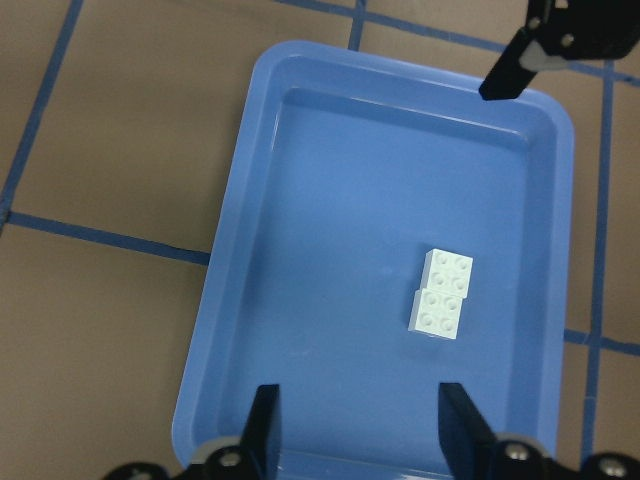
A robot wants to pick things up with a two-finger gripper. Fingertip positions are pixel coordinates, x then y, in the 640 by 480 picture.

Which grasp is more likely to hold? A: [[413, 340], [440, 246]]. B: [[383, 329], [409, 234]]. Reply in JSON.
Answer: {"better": "A", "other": "misses"}

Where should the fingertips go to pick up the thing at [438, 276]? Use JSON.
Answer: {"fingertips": [[403, 284], [470, 304]]}

